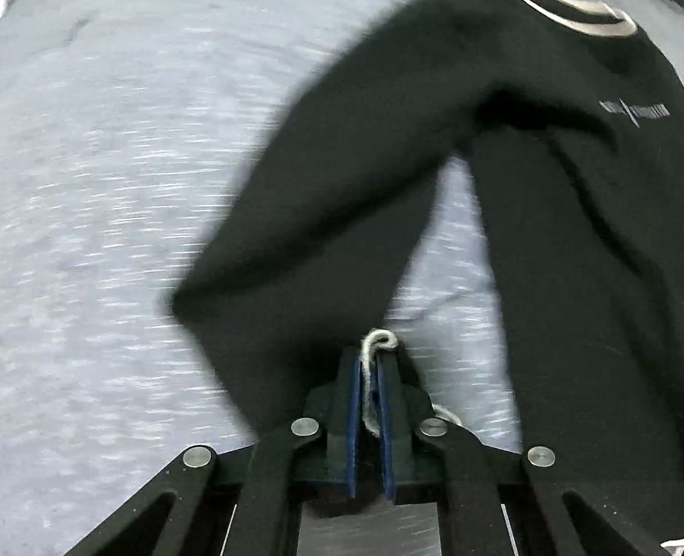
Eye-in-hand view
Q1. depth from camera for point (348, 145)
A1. The depth is 18.5 cm.

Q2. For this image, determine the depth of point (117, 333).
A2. Point (117, 333) sits about 18.8 cm away.

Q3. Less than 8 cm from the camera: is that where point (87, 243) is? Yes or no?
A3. No.

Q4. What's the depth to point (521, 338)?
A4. Roughly 19.7 cm from the viewpoint.

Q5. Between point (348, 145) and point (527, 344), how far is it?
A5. Best guess: 16.1 cm.

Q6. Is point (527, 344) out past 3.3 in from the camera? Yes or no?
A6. Yes.

